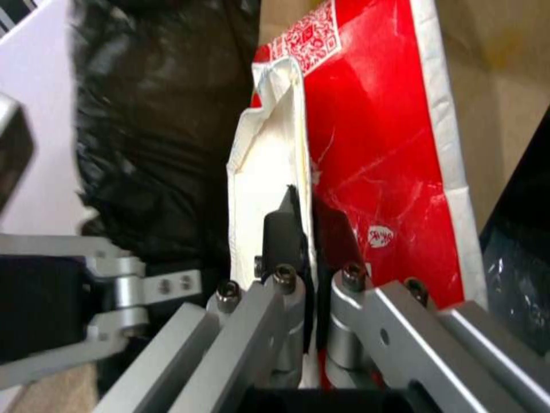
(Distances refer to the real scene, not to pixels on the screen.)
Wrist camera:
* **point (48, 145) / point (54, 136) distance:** 1.9 centimetres
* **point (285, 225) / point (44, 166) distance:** 70.1 centimetres
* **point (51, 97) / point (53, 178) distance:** 13.0 centimetres
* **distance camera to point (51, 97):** 58.0 centimetres
